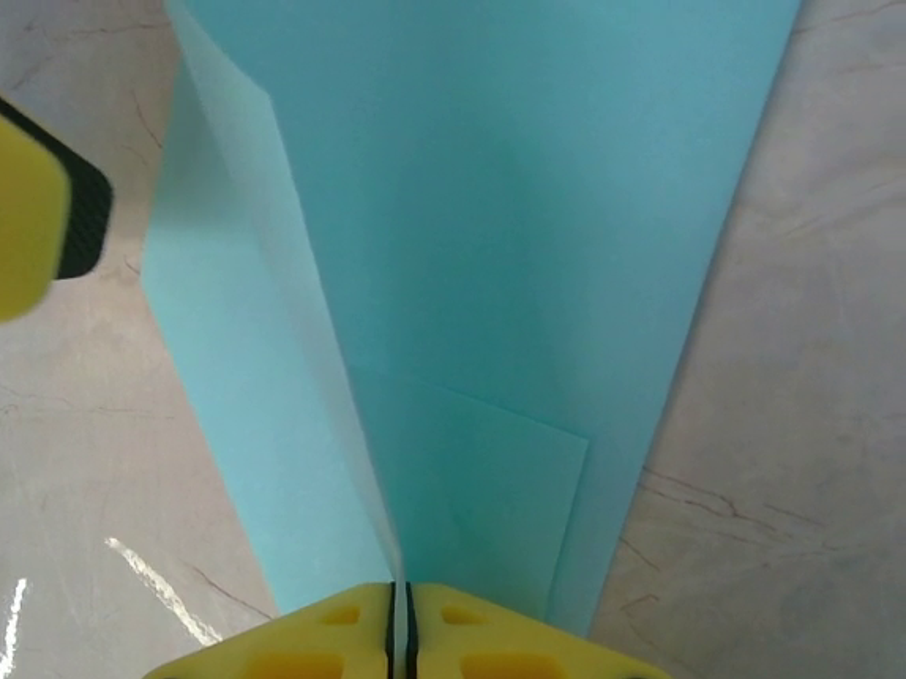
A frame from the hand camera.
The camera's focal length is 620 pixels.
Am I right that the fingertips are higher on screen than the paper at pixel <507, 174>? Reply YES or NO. NO
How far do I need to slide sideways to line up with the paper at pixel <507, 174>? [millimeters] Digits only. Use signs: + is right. 14
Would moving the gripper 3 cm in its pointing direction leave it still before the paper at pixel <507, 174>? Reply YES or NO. NO
